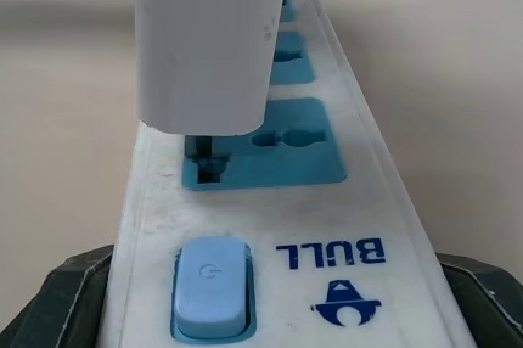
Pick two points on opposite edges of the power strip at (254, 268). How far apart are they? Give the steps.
Physical size: about 5.6 cm
Endpoints: (99, 338), (408, 199)
Size in the image = sqrt((408 - 99)^2 + (338 - 199)^2) = 339 px
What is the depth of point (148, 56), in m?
0.070
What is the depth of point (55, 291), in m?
0.071
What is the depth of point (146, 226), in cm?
8.3
